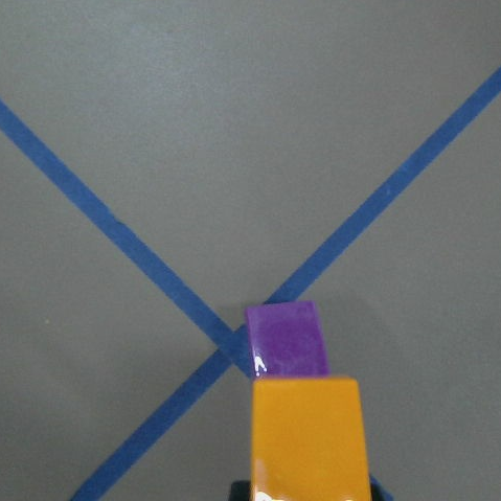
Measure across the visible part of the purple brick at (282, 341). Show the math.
Physical span ~ 3.1 cm
Endpoints: (248, 346), (322, 337)
Apparent span = sqrt((322 - 248)**2 + (346 - 337)**2) = 75 px
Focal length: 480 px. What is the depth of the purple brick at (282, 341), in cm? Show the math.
Distance from the camera = focal length * physical span / apparent span = 480 * 3.1 / 75 = 19.8 cm
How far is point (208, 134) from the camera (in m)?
0.240
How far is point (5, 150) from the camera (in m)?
0.231
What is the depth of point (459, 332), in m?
0.233
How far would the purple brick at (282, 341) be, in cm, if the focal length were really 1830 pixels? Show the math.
Distance from the camera = focal length * physical span / apparent span = 1830 * 3.1 / 75 = 75.6 cm
